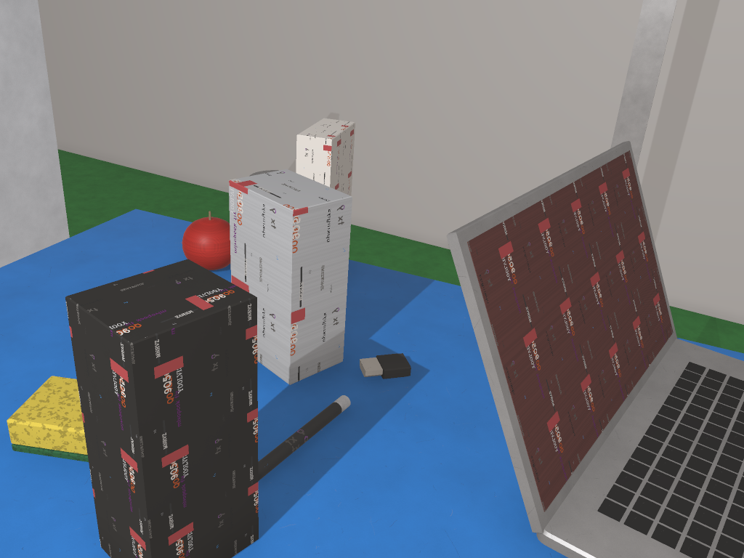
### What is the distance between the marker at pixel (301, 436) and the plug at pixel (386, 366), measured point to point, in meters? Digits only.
0.127

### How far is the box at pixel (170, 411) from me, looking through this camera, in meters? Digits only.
0.365

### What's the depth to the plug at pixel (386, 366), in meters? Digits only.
0.646

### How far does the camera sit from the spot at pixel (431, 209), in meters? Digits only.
3.230

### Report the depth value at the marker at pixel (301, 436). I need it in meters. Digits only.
0.549

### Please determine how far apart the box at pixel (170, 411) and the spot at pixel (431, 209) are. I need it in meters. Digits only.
2.917

